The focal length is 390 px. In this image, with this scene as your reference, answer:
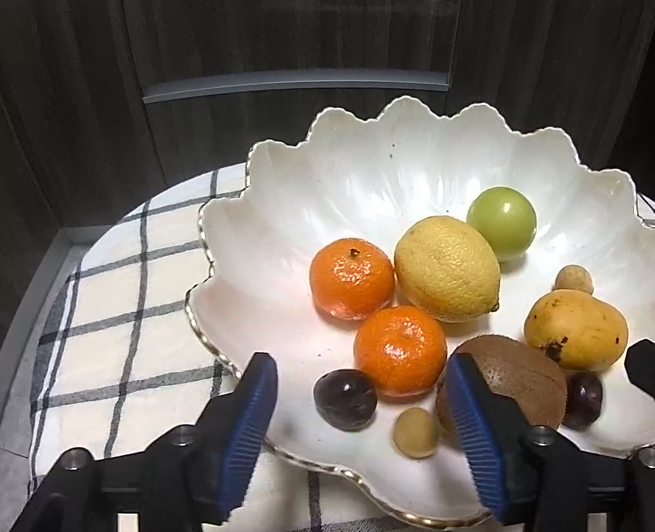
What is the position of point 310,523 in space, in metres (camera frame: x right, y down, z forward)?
(-0.011, 0.123, 0.158)

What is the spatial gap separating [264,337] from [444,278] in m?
0.096

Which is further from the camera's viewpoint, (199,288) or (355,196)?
(355,196)

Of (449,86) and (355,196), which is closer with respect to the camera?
(355,196)

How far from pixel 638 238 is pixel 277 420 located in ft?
0.813

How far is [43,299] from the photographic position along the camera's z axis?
849 mm

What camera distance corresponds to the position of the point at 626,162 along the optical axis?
0.635 m

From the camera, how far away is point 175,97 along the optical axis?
668 millimetres

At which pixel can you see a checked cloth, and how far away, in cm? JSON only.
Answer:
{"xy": [144, 274], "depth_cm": 26.6}

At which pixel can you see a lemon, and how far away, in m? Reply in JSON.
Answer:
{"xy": [447, 267], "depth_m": 0.190}

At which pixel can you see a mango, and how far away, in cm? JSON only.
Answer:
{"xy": [576, 329], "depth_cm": 15.9}

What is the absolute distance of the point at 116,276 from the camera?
265 millimetres

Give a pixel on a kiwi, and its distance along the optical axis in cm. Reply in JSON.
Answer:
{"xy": [519, 382], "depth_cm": 14.5}

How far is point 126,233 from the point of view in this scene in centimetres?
29.7

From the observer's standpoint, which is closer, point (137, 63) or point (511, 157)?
point (511, 157)

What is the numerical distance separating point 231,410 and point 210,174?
0.973ft

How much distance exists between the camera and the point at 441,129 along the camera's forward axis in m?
0.287

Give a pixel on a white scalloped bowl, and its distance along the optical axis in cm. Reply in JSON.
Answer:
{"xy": [399, 135], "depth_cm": 29.1}

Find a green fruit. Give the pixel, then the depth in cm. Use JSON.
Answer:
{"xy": [500, 219], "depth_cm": 22.3}

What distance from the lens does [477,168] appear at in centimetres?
28.6

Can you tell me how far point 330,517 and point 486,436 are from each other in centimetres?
12.2

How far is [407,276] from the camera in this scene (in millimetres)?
203

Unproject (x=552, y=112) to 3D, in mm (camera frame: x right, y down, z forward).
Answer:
(464, -322, 674)
